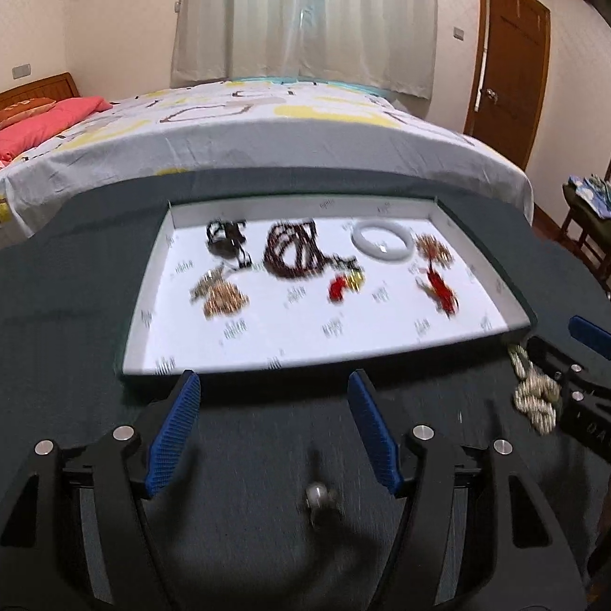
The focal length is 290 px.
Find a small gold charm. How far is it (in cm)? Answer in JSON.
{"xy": [223, 300], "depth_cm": 22.6}
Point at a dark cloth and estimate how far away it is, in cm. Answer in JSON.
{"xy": [69, 302], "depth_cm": 22.8}
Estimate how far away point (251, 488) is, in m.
0.135
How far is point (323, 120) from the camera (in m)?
0.441
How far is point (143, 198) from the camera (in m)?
0.391
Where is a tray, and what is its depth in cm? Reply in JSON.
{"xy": [288, 325], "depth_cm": 21.3}
